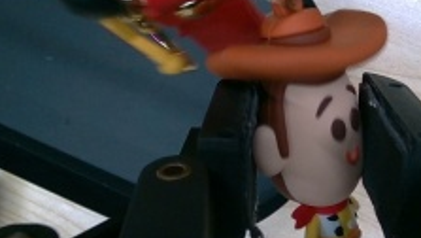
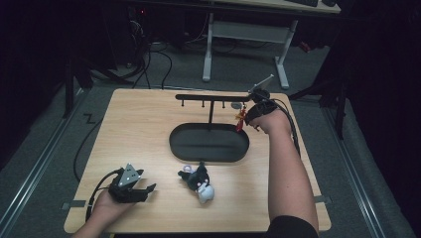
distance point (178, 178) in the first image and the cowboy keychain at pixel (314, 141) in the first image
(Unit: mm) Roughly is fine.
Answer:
~32 mm
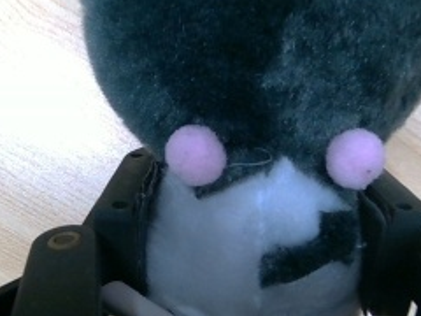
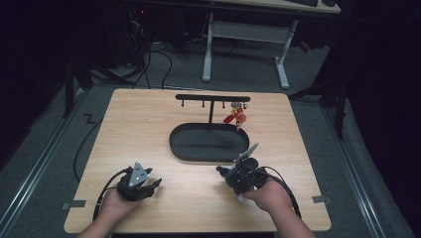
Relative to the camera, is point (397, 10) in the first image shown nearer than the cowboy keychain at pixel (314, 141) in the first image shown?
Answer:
No
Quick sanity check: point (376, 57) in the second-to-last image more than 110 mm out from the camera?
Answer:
No
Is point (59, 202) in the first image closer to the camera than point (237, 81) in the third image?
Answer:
No
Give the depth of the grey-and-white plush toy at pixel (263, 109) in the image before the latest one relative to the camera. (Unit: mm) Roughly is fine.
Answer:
~64 mm
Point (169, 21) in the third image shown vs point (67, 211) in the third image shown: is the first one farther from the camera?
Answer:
No
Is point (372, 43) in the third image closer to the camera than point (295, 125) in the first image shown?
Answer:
Yes
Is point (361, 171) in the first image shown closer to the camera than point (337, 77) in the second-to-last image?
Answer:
No
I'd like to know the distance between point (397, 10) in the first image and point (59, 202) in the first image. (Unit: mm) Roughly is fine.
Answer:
~223 mm
